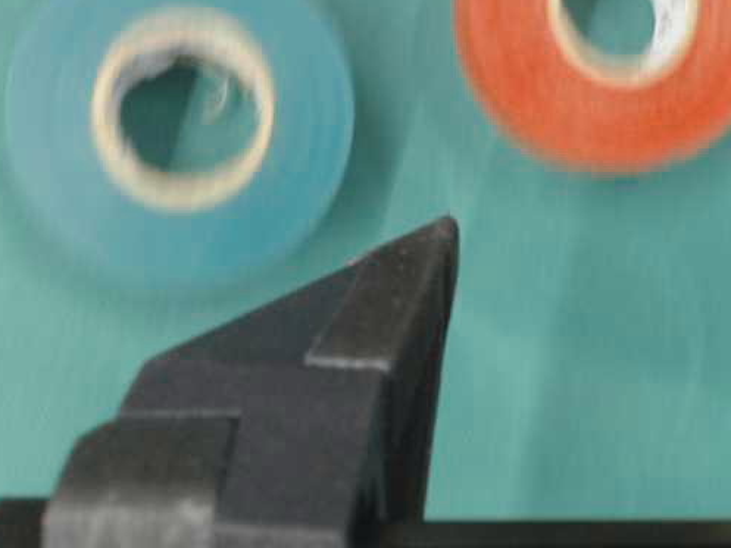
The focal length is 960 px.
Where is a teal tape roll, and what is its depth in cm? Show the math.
Position in the image: (147, 11)
Opposite edges: (8, 134), (352, 101)
Apparent size = √((352 − 8)² + (134 − 101)²) = 346 px
Physical size ≈ 7.1 cm
Depth = focal length × physical size ÷ apparent size = 960 × 7.1 ÷ 346 = 19.7 cm
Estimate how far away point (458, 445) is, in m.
0.229
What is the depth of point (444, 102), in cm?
23.2
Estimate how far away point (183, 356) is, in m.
0.092
